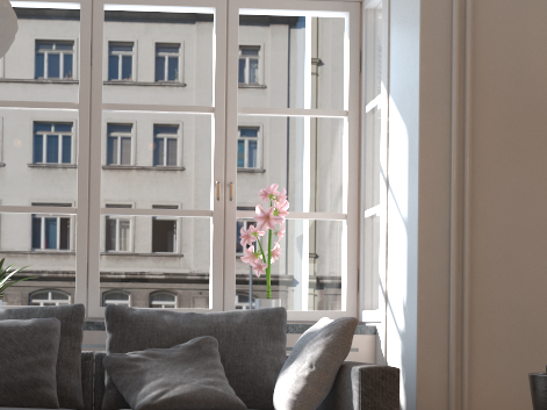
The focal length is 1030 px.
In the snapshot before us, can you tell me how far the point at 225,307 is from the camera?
519cm

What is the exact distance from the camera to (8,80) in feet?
199

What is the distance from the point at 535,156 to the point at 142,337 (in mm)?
1843

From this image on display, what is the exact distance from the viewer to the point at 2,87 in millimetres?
60494

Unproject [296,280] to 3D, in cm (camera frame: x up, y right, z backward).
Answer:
(-423, 128, -5774)

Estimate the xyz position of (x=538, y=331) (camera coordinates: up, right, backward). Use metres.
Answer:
(-0.54, 1.11, -4.45)

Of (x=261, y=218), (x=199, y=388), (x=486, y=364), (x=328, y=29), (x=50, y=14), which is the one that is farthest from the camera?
(x=50, y=14)

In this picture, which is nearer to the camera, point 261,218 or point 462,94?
point 462,94

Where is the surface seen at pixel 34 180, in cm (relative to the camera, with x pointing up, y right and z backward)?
(149, -1408, -5991)

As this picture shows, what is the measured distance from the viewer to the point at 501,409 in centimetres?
438

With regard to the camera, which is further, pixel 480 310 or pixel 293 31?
pixel 293 31

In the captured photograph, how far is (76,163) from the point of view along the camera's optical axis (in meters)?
59.9

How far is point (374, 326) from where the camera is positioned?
4.98 metres

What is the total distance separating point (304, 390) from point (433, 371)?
0.73m

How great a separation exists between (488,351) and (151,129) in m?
56.2

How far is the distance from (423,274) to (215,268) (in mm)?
1220

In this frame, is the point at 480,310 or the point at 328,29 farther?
the point at 328,29

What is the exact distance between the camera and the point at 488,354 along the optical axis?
440cm

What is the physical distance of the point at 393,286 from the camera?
15.5 feet

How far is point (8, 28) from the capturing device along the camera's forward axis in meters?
2.81

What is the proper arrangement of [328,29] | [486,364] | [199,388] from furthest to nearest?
[328,29] → [486,364] → [199,388]

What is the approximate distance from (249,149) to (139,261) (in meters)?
8.95

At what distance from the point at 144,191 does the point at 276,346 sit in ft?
182
